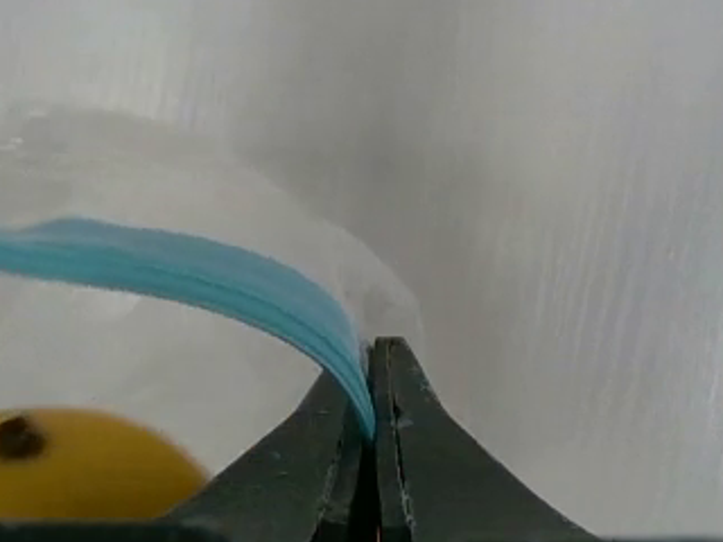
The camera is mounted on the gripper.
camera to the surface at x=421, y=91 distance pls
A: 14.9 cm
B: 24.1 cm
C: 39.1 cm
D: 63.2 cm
B
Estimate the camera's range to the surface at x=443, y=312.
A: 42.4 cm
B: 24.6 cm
B
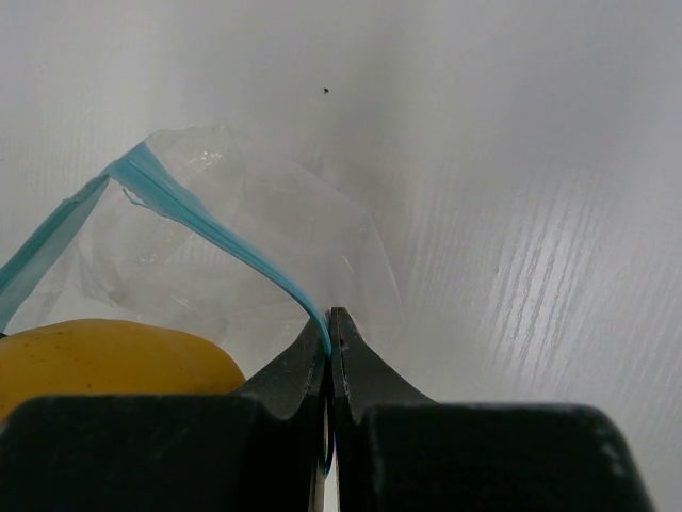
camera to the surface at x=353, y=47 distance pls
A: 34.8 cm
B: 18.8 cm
B
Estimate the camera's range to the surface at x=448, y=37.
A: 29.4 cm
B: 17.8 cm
B
